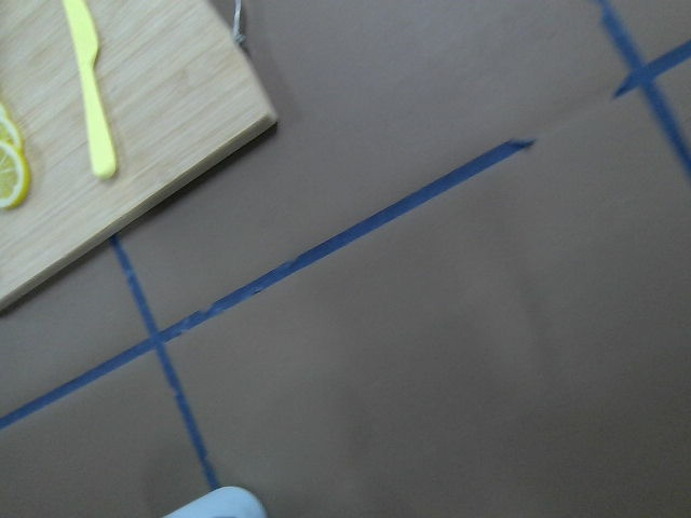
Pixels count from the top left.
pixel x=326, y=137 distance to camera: 14.6 inches
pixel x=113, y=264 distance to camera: 16.6 inches
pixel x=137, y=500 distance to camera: 16.2 inches
